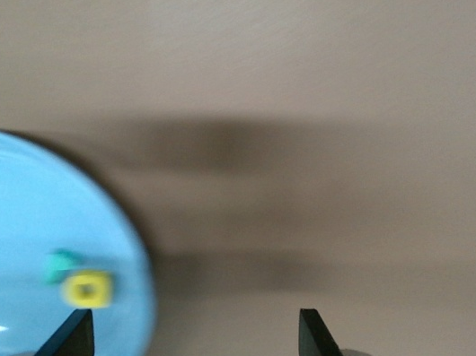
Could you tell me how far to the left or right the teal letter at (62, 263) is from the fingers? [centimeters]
From here, 8.8 cm to the left.

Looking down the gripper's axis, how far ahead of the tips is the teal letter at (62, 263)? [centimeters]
About 5.3 cm along the axis.

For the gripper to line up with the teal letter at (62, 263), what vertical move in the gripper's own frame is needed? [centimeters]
Just 0.9 cm up.

